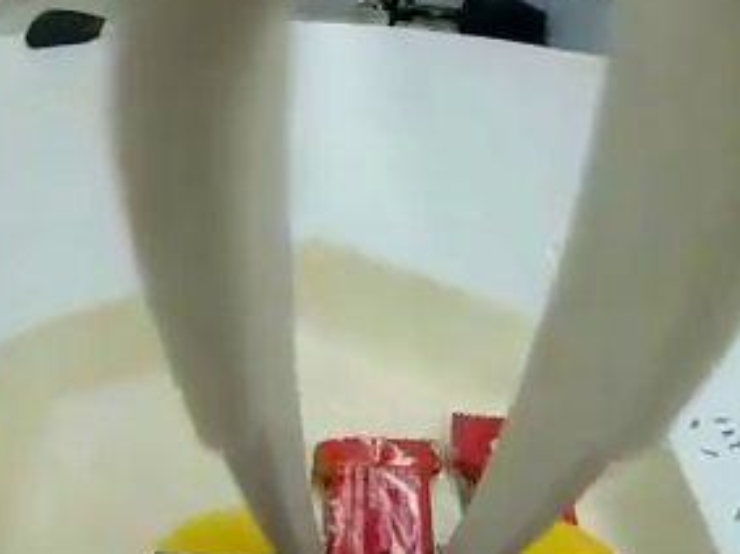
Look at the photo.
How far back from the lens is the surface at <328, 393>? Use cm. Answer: Maybe 17.2 cm.
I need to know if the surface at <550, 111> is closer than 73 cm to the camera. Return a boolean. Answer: true
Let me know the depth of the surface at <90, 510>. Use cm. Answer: Looks like 12.9 cm.
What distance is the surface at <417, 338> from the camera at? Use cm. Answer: It's 18.5 cm away.
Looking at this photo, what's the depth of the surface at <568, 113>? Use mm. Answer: Its depth is about 441 mm.
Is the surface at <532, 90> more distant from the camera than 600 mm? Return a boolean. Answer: false
